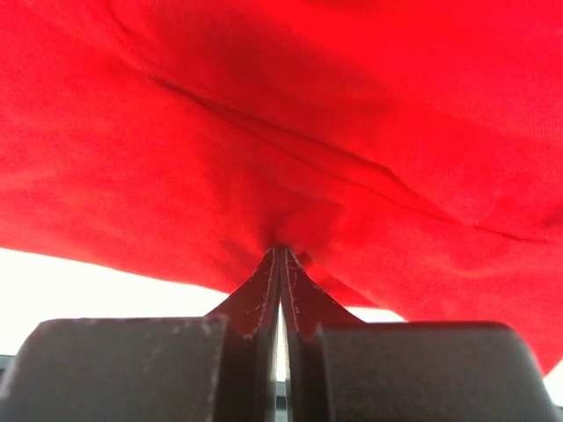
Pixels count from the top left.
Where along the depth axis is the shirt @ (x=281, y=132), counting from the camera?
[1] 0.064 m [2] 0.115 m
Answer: 2
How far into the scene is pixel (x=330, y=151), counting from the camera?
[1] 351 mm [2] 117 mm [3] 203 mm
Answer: 2
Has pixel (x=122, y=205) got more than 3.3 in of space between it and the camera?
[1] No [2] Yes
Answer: 2
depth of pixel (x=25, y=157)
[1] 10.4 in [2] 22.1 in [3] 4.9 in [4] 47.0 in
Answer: 3
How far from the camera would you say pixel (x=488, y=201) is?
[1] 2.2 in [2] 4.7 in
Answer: 2
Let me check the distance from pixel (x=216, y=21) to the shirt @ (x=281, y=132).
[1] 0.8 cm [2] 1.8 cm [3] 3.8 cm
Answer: 3
